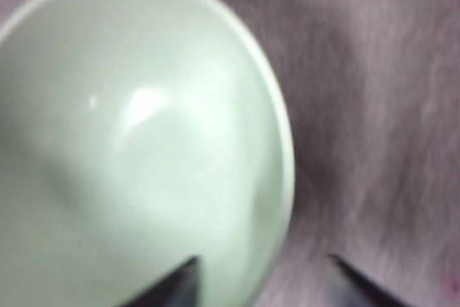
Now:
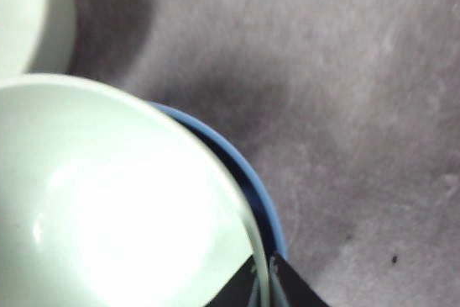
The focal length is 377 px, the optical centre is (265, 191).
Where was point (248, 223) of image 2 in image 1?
moved
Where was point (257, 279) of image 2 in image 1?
on the gripper
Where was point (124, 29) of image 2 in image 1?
out of view
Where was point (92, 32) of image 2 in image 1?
out of view
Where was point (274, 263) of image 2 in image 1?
on the gripper
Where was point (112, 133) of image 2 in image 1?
out of view
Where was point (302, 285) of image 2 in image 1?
on the gripper
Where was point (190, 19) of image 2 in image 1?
out of view
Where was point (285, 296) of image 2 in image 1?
on the gripper
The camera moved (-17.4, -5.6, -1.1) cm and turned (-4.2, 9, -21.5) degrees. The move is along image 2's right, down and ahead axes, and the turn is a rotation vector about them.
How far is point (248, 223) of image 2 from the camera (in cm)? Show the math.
Match in image 1: it moved, so can't triangulate
Estimated depth ≈ 10.7 cm
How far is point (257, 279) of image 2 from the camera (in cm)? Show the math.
Match in image 1: it moves with the camera, so can't triangulate
Estimated depth ≈ 11.0 cm
